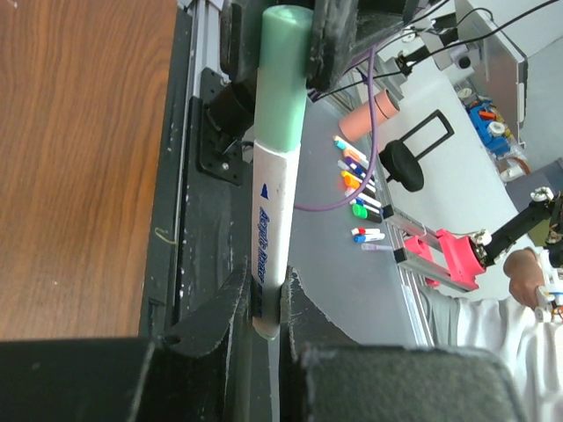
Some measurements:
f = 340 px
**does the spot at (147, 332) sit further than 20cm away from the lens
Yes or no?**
yes

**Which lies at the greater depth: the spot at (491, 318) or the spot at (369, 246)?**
the spot at (491, 318)

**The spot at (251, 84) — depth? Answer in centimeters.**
39.3cm

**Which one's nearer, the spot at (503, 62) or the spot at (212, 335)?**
the spot at (212, 335)

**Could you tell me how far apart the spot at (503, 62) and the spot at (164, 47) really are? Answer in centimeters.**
58.2cm

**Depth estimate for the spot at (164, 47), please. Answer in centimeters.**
49.0cm

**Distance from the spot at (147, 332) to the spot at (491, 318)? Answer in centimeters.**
97.3cm

